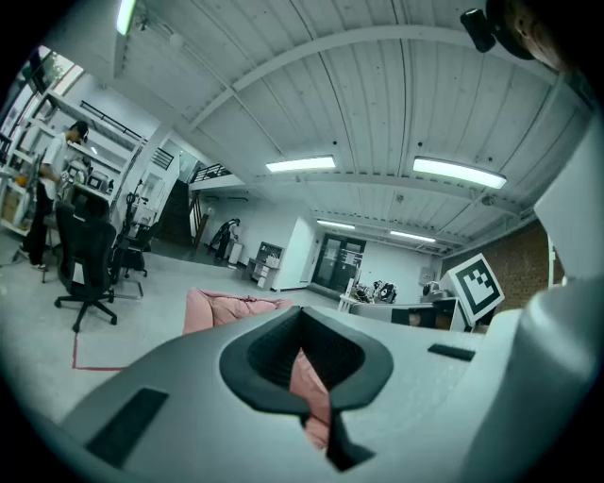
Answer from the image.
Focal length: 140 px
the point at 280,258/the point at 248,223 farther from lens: point at 248,223
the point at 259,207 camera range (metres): 4.77
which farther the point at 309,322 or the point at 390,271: point at 390,271
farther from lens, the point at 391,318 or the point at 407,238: point at 407,238
